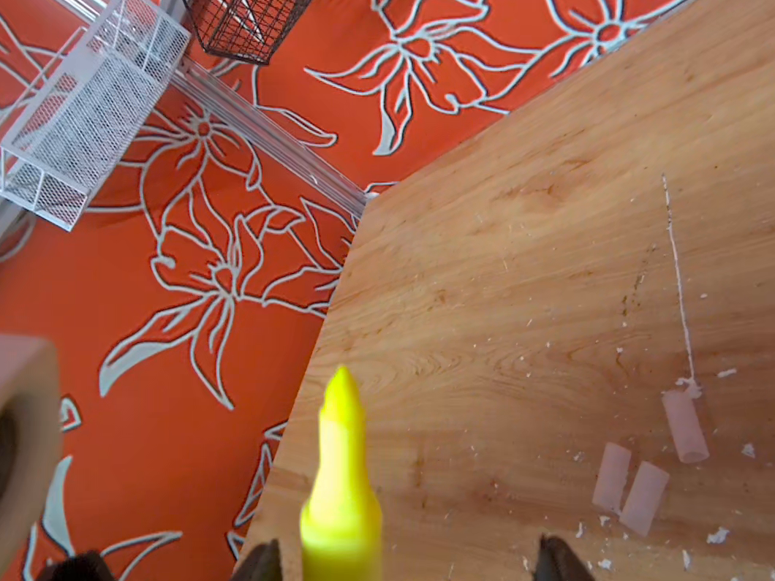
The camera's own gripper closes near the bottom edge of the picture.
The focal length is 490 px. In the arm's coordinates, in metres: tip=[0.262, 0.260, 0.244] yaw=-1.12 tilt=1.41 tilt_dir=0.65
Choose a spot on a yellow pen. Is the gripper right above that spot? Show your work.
Yellow pen: pixel (339, 544)
Spot straight below the gripper: (404, 564)
Offset right in the picture ~ 0.001 m
Offset up in the picture ~ 0.000 m
Picture right, in the arm's axes = (cos(yaw), sin(yaw)) = (cos(-1.12), sin(-1.12)) = (0.436, -0.900)
Picture up, in the arm's axes = (-sin(yaw), cos(yaw)) = (0.900, 0.436)
Move = offset right * picture right + offset up * picture up = 0.001 * (0.436, -0.900) + 0.000 * (0.900, 0.436) = (0.000, -0.001) m
Goal = tip + move = (0.262, 0.260) + (0.000, -0.001) = (0.262, 0.259) m
Length of the move = sqrt(0.000**2 + (-0.001)**2) = 0.001 m
Lined up (within 0.02 m)? 0.001 < 0.02, so yes
